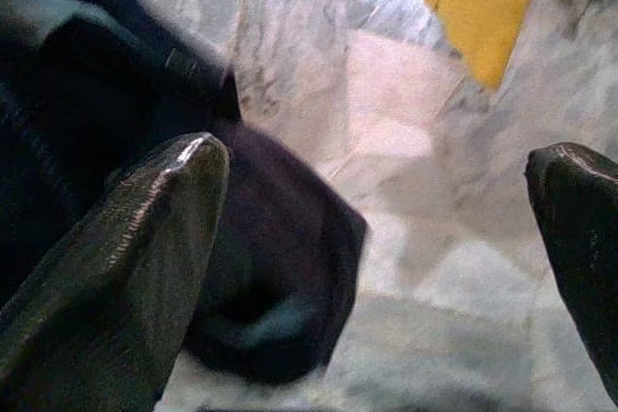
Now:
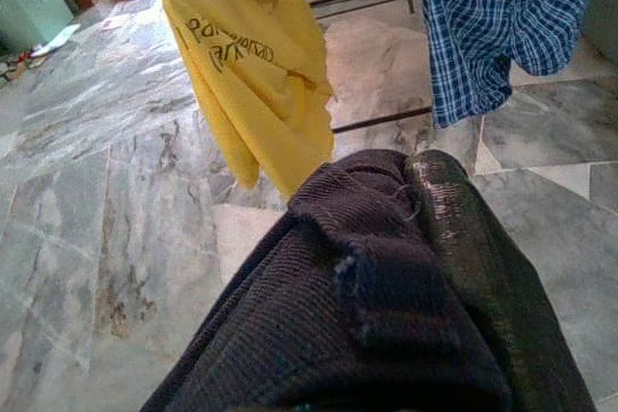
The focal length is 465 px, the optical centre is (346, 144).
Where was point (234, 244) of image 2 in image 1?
[363, 67]
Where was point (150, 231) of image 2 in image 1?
[282, 41]
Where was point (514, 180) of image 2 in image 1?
out of view
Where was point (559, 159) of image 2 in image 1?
out of view
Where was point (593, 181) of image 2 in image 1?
out of view
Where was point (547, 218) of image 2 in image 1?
out of view
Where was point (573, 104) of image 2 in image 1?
out of view
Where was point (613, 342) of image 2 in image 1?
out of view
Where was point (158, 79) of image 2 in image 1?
out of view
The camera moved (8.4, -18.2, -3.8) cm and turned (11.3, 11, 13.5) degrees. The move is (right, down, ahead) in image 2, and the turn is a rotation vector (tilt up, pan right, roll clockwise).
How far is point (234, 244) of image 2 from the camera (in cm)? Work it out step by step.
In image 1: (363, 67)
Lens distortion: small
With the camera's turn undone = (363, 67) rotated by (-11.3, -11, -13.5) degrees = (266, 167)
Disparity in y = 167 - 244 = -77 px
Pixels from centre = 167 - 144 = 23 px
Depth = (focal length · move down - pixels from centre · move ahead) / disparity = (465 · (-18.2) - 23 · (-3.8)) / (-77) = (-8463 - (-87.4)) / (-77) = -8375.6 / (-77) = 108.8 cm
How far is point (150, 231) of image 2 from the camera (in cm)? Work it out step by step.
In image 1: (282, 41)
Lens distortion: small
With the camera's turn undone = (282, 41) rotated by (-11.3, -11, -13.5) degrees = (178, 160)
Disparity in y = 160 - 231 = -71 px
Pixels from centre = 160 - 144 = 16 px
Depth = (focal length · move down - pixels from centre · move ahead) / disparity = (465 · (-18.2) - 16 · (-3.8)) / (-71) = (-8463 - (-60.8)) / (-71) = -8402.2 / (-71) = 118.3 cm
